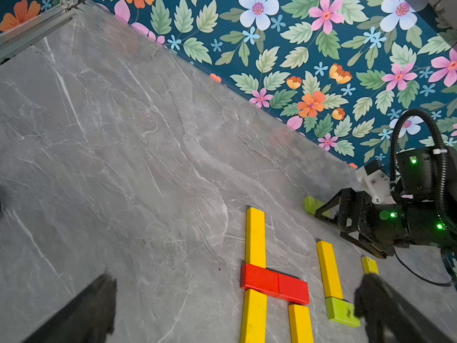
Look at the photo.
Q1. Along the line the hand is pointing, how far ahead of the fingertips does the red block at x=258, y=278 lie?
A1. 18.0 cm

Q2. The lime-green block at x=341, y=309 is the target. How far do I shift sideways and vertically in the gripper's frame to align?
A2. 16.2 cm right, then 32.8 cm down

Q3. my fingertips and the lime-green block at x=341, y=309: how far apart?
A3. 41.3 cm

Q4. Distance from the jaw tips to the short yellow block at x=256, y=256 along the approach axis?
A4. 20.6 cm

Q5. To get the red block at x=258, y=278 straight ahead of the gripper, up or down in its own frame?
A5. Down

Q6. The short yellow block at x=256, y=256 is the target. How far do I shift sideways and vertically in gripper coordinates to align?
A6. 1.9 cm right, then 22.8 cm down

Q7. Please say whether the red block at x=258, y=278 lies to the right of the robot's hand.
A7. Yes

